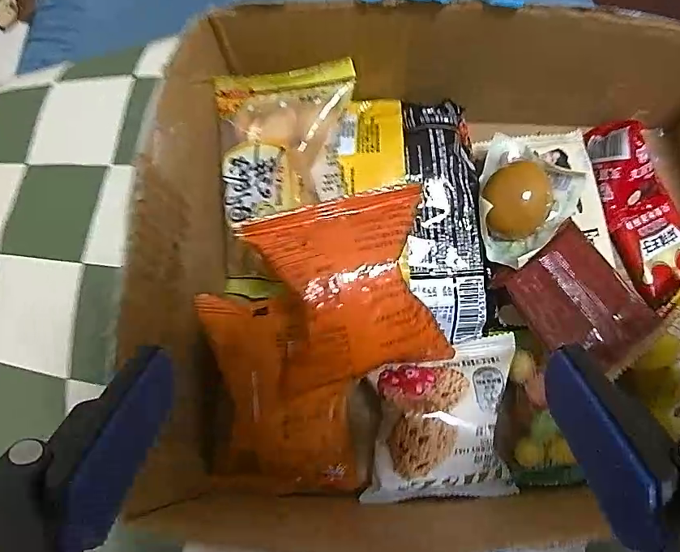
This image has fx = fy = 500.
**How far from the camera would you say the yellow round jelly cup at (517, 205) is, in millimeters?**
246

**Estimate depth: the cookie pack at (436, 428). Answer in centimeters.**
22.2

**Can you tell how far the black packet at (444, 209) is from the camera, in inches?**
10.3

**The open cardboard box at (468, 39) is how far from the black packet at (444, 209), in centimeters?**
9.4

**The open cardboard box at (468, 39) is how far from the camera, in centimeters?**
23.8

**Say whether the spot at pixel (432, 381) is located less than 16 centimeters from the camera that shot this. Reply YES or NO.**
NO.

